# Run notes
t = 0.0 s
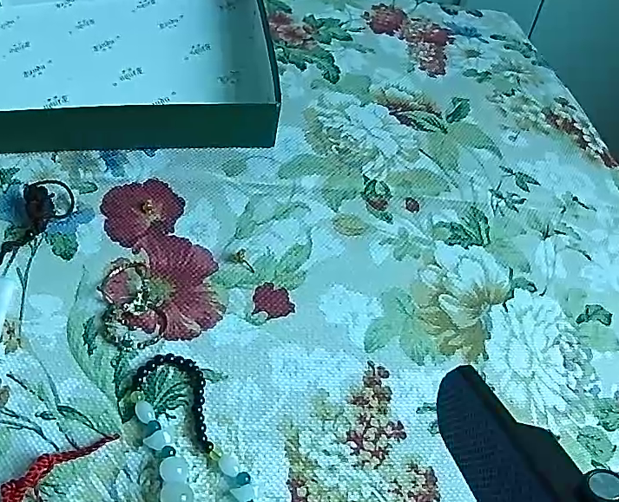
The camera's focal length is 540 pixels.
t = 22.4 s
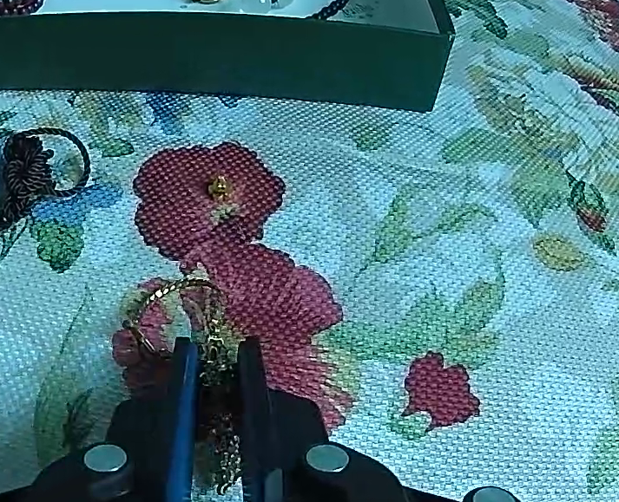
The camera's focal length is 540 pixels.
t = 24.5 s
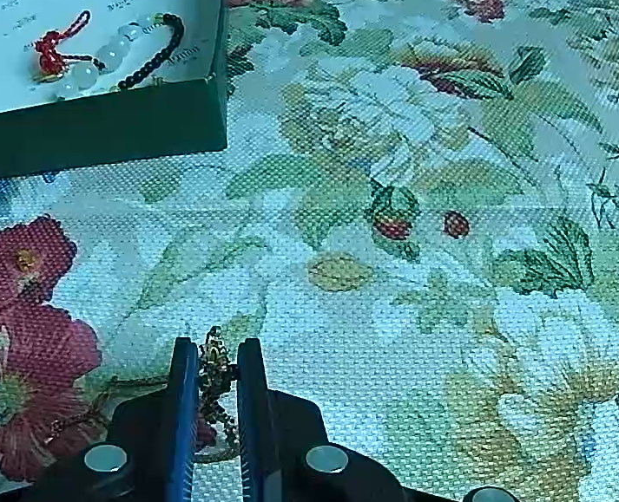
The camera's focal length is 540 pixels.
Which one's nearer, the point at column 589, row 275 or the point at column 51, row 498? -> the point at column 51, row 498
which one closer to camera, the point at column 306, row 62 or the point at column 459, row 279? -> the point at column 459, row 279
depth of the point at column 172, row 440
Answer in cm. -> about 8.6 centimetres
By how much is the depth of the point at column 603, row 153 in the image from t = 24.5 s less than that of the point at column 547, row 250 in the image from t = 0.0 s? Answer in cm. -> 12.1 centimetres
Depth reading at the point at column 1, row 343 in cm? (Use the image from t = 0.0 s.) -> about 22.7 centimetres
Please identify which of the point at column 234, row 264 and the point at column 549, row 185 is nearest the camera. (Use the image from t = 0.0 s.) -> the point at column 234, row 264
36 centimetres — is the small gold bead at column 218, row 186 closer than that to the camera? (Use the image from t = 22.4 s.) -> yes
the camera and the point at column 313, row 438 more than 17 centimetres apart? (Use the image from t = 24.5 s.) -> no
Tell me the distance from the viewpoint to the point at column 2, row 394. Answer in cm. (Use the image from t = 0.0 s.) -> about 21.3 centimetres
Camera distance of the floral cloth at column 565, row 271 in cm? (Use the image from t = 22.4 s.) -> about 16.3 centimetres
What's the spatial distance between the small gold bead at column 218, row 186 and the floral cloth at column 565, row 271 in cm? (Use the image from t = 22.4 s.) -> about 11.7 centimetres
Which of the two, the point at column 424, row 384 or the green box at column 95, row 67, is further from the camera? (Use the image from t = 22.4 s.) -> the green box at column 95, row 67
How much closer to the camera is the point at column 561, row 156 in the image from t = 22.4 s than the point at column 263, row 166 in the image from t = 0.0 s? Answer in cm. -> 12.6 centimetres
